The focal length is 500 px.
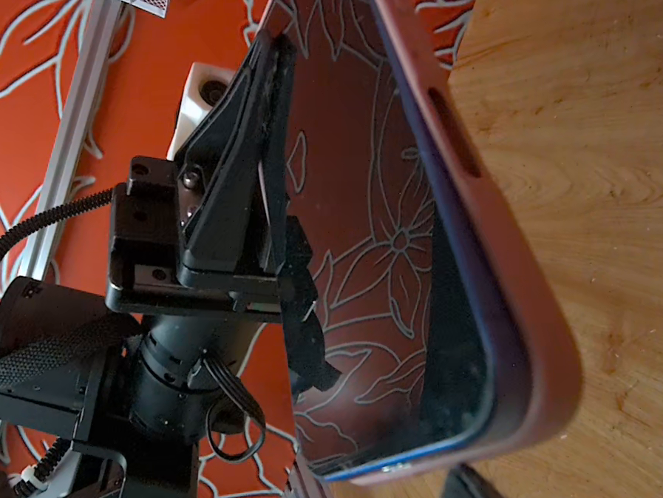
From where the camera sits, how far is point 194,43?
23.59 inches

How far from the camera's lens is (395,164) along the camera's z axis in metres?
0.110

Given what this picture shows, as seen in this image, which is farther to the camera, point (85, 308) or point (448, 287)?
point (85, 308)

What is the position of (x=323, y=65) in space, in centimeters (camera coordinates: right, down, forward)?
(-0.3, -5.0, 14.5)

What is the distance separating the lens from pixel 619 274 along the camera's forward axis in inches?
14.70

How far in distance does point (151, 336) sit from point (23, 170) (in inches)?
17.75

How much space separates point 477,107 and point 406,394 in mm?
517

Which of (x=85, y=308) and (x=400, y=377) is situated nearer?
(x=400, y=377)

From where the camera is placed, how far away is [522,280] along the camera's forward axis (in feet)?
0.300

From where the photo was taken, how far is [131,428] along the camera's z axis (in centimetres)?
27.0

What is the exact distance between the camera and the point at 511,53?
1.787 ft

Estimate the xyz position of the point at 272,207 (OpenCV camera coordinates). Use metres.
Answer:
(-0.024, -0.015, 0.187)

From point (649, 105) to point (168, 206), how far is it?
0.343 m

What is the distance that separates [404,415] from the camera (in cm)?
10.5

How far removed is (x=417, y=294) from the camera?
10.3 centimetres

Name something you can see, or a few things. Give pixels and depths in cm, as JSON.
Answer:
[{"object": "dusty-pink phone case", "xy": [529, 331], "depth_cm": 8.8}]

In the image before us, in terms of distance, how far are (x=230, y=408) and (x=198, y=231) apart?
12.6cm

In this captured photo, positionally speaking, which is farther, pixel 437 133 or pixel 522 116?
pixel 522 116
